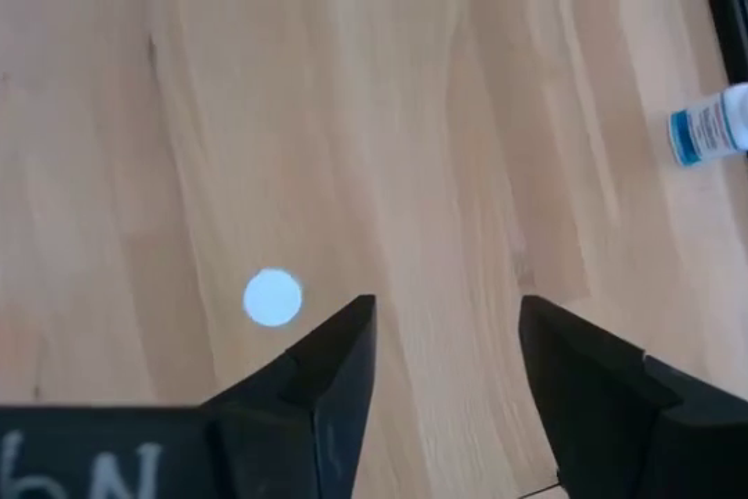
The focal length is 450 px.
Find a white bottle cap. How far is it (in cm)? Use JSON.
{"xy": [273, 297], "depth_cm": 21.0}
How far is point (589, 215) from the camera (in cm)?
37.4
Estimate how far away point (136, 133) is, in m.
0.301
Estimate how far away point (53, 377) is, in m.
0.279
